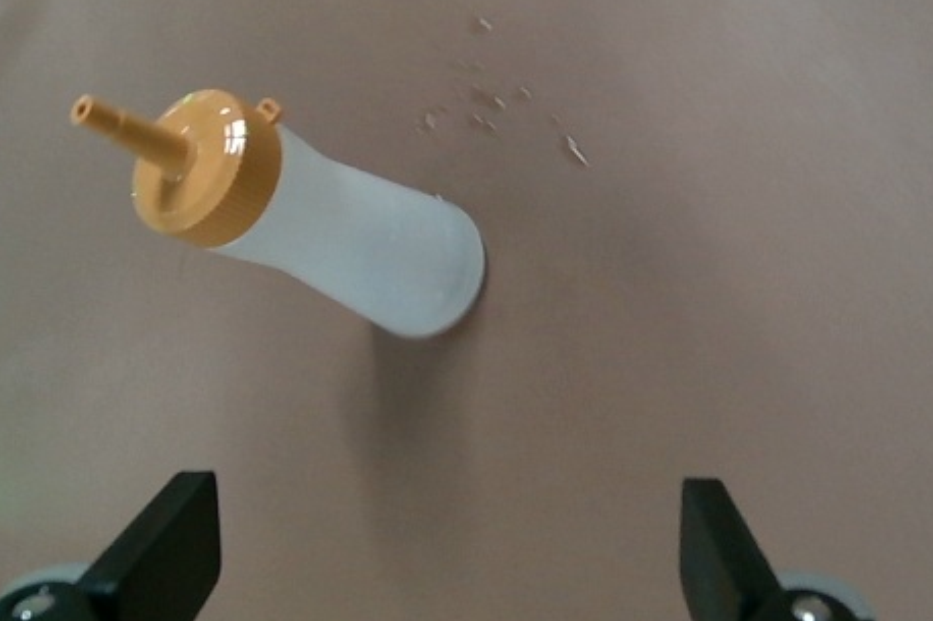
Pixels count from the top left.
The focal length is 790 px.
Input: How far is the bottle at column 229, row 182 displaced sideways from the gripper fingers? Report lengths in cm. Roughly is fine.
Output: Left: 8 centimeters
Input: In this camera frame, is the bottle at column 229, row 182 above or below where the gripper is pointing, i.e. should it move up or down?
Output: Up
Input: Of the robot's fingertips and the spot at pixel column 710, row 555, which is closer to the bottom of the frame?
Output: The spot at pixel column 710, row 555
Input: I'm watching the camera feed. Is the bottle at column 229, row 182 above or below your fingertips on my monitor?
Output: Above
